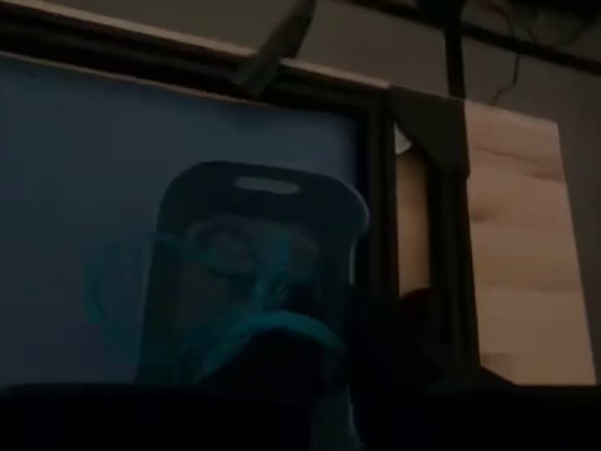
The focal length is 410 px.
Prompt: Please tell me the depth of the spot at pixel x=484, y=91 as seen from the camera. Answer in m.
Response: The spot at pixel x=484, y=91 sits about 1.550 m away.

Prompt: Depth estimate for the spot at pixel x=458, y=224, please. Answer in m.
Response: Looks like 0.284 m.

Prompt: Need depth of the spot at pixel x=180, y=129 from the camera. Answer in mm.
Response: That's 267 mm.

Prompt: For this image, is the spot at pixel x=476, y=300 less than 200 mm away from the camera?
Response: no

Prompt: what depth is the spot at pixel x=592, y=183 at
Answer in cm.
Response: 157.3 cm from the camera.

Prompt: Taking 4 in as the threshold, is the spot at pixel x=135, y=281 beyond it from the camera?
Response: yes

